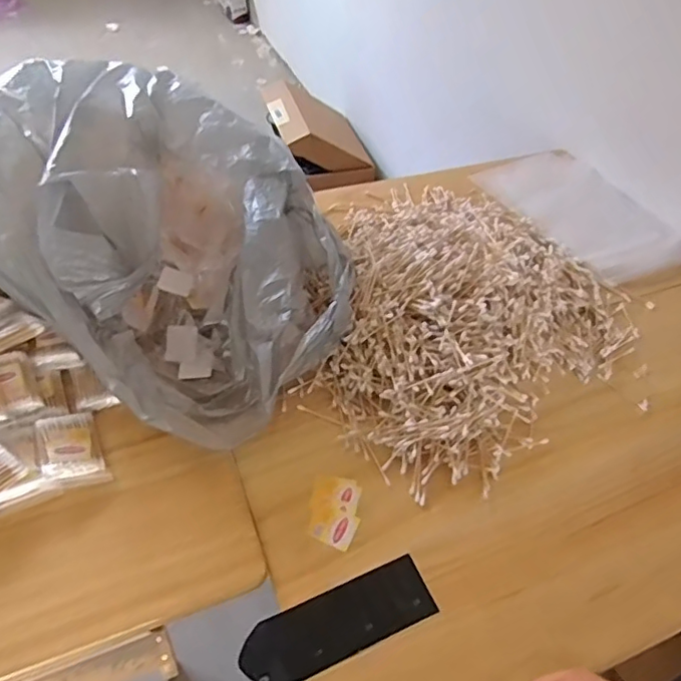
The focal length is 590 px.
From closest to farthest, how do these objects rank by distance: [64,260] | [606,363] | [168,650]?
[64,260]
[606,363]
[168,650]

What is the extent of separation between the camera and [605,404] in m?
0.709

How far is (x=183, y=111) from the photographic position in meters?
0.776

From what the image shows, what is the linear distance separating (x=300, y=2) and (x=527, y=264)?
168.7 centimetres

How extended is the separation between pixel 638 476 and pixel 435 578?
26.4cm

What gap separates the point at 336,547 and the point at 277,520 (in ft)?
0.216

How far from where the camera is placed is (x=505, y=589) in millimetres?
547

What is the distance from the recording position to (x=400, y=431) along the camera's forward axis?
641 millimetres

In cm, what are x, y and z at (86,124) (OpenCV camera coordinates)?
(-29.4, -24.9, 69.7)

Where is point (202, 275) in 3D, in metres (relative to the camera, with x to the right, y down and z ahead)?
(-0.172, -0.081, 0.740)

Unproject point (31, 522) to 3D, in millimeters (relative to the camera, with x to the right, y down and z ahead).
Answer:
(-295, 174, 564)

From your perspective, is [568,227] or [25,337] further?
[568,227]

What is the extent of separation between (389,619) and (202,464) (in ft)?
0.812

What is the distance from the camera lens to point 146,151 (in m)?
0.748

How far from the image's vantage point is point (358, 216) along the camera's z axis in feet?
2.973

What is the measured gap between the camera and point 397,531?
0.587 m

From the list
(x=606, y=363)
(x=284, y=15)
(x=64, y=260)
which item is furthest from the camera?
(x=284, y=15)

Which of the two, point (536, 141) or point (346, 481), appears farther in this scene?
point (536, 141)

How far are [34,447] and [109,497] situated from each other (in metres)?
0.099

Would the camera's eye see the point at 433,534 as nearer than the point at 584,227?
Yes

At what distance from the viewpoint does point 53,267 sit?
62.1 cm

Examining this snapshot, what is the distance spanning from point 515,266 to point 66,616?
2.093 ft

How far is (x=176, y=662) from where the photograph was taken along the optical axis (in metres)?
0.913
